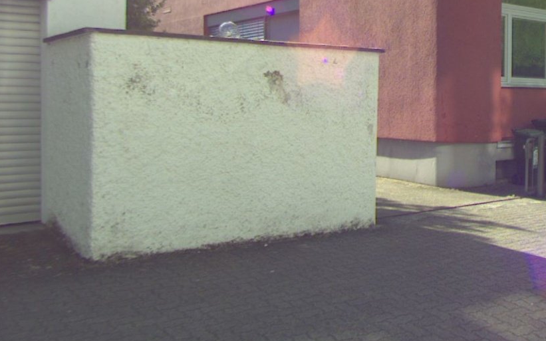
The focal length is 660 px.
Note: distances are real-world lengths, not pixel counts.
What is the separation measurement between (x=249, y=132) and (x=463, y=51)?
5.13 m

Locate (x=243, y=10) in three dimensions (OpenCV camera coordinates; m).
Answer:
(-0.68, -3.75, 16.17)

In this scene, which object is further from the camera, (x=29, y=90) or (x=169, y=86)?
(x=29, y=90)

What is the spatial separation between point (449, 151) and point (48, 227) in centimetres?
612

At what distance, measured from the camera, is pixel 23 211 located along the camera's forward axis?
288 inches

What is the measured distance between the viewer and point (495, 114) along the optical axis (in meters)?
10.5

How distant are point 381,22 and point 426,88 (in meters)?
1.63

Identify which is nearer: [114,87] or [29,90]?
[114,87]

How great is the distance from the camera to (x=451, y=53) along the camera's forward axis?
10247mm

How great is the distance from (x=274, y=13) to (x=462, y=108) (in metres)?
6.29

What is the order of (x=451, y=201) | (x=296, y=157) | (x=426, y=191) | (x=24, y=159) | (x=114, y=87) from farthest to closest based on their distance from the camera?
(x=426, y=191), (x=451, y=201), (x=24, y=159), (x=296, y=157), (x=114, y=87)

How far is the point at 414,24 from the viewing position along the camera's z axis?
10.9 m

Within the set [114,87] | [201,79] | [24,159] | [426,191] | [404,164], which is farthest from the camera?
[404,164]

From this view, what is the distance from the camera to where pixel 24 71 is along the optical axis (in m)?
7.18

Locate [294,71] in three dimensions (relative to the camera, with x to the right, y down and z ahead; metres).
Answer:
(0.23, -0.96, 6.66)

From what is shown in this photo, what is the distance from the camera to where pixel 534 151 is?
10477 mm

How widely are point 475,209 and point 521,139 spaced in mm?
3114

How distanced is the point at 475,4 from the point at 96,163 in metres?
6.80

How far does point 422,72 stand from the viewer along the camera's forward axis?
10.8 m

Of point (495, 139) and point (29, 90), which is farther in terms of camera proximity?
point (495, 139)

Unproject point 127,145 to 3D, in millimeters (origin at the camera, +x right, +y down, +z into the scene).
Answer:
(-1209, -220, 5926)

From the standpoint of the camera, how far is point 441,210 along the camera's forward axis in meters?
8.21

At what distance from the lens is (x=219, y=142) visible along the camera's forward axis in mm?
6363
